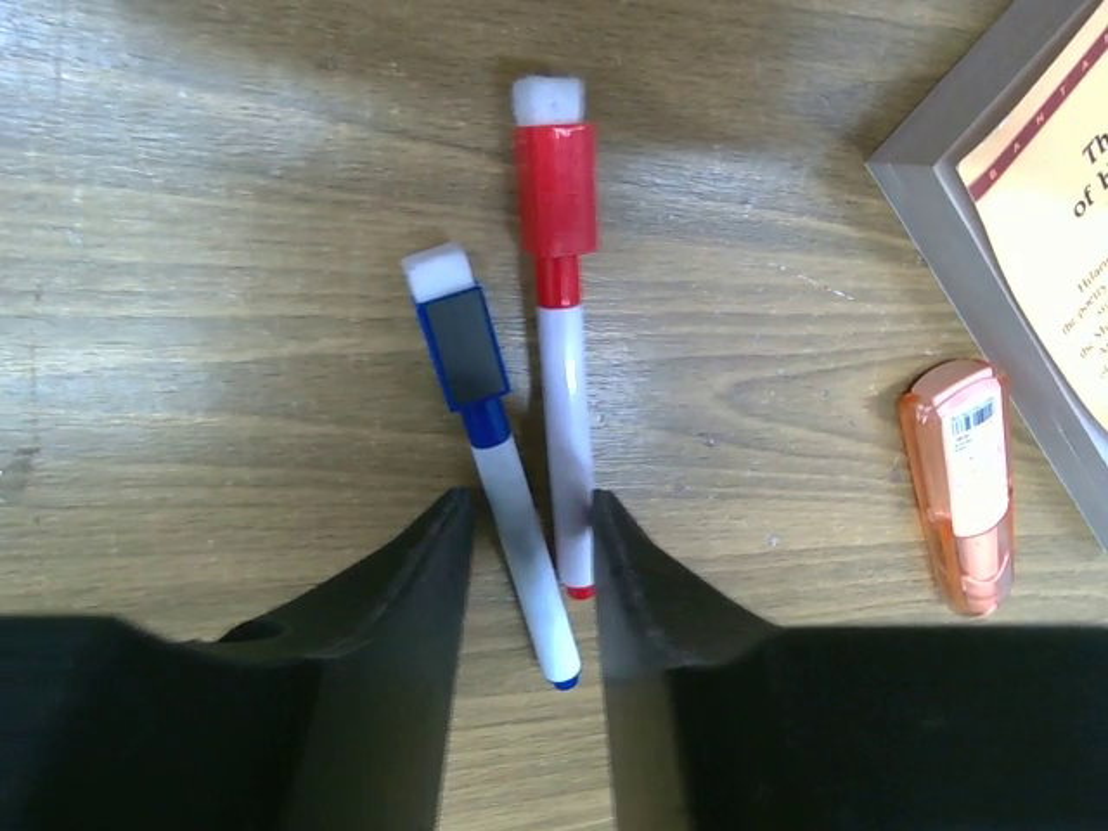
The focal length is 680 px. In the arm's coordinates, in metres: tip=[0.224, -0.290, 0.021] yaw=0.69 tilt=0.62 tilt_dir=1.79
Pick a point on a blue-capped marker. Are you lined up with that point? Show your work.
Blue-capped marker: pixel (452, 310)
Going straight down, the gripper lands at: (528, 507)
Error right in the picture ≈ -0.015 m
Error up in the picture ≈ 0.045 m
Picture right, in the arm's axes = (cos(yaw), sin(yaw)) = (cos(0.69), sin(0.69)) = (0.771, 0.637)
Picture up, in the arm's axes = (-sin(yaw), cos(yaw)) = (-0.637, 0.771)
Move = error right × picture right + error up × picture up = -0.015 × (0.771, 0.637) + 0.045 × (-0.637, 0.771) = (-0.040, 0.025) m
Target = tip + move = (0.224, -0.290) + (-0.040, 0.025) = (0.184, -0.265) m
Length of the move = √((-0.040)² + 0.025²) = 0.047 m
Lined up (within 0.02 m)? 0.047 ≥ 0.02, so no
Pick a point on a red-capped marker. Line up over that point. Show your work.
Red-capped marker: pixel (556, 139)
Going straight down, the gripper lands at: (528, 507)
Error right in the picture ≈ 0.004 m
Error up in the picture ≈ 0.074 m
Picture right, in the arm's axes = (cos(yaw), sin(yaw)) = (cos(0.69), sin(0.69)) = (0.771, 0.637)
Picture up, in the arm's axes = (-sin(yaw), cos(yaw)) = (-0.637, 0.771)
Move = error right × picture right + error up × picture up = 0.004 × (0.771, 0.637) + 0.074 × (-0.637, 0.771) = (-0.044, 0.060) m
Target = tip + move = (0.224, -0.290) + (-0.044, 0.060) = (0.180, -0.230) m
Length of the move = √((-0.044)² + 0.060²) = 0.074 m
Lined up before moving (within 0.02 m)? 0.074 ≥ 0.02, so no
